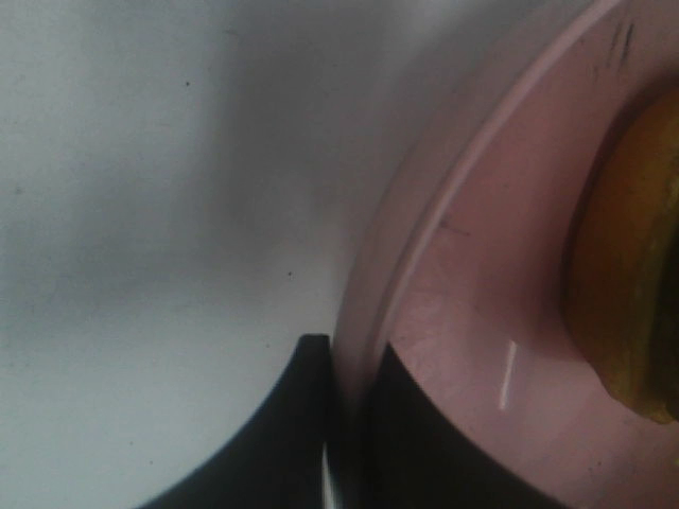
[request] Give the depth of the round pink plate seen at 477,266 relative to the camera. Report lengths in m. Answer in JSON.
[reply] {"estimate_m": 0.129}
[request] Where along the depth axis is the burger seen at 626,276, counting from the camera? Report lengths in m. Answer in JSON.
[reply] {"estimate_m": 0.128}
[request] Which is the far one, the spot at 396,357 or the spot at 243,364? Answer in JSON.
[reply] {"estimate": "spot at 243,364"}
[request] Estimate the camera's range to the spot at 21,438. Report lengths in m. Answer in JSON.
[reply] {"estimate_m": 0.147}
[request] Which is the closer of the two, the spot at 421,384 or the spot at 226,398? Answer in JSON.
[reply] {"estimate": "spot at 421,384"}
